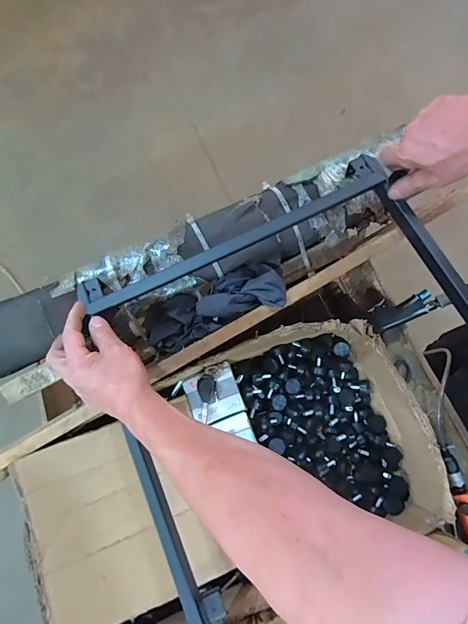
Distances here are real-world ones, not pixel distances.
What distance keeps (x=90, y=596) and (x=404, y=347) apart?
658 millimetres

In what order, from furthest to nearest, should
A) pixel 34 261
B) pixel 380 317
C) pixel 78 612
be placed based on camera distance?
pixel 34 261 → pixel 380 317 → pixel 78 612

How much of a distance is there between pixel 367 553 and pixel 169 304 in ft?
1.331

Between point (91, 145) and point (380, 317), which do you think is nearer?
point (380, 317)

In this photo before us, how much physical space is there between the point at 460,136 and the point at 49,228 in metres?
1.729

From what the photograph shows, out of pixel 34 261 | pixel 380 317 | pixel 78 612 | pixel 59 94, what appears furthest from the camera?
pixel 59 94

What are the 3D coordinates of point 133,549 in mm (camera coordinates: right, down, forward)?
(-142, 337, 507)

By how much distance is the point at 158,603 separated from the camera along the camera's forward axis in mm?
492

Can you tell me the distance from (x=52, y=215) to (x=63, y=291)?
1.372 metres

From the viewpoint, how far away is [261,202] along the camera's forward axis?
1.877ft

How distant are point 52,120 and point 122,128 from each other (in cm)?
36.2

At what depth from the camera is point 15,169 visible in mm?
1723

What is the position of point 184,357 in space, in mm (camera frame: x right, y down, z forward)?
(-73, 67, 529)

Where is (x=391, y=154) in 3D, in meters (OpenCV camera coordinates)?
(0.200, -0.200, 0.454)

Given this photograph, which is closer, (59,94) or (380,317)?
(380,317)

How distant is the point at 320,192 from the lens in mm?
570

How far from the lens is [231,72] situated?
1759 millimetres

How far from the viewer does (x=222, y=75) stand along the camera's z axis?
5.802ft

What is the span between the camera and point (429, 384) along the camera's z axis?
68.3cm

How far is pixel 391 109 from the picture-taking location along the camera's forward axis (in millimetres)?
1813

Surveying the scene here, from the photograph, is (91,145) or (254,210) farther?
(91,145)

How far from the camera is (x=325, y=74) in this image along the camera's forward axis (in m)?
1.770

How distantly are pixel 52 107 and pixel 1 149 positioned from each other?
1.088ft
